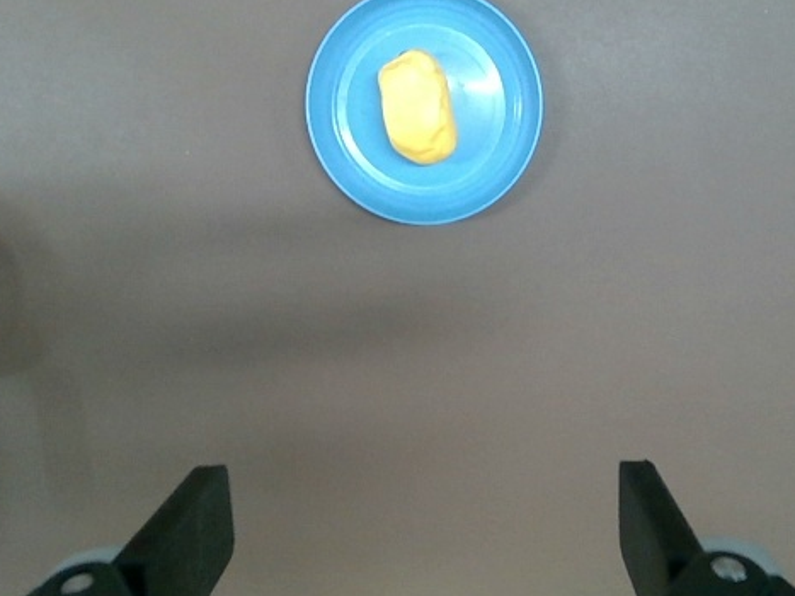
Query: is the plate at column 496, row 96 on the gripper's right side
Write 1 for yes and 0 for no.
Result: 1
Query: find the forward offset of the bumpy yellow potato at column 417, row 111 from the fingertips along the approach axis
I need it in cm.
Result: 37.2cm more.
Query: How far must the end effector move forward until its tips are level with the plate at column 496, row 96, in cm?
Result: Close to 41.5cm.
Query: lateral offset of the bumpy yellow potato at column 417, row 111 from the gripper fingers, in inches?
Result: About 1.0in to the left, I think.
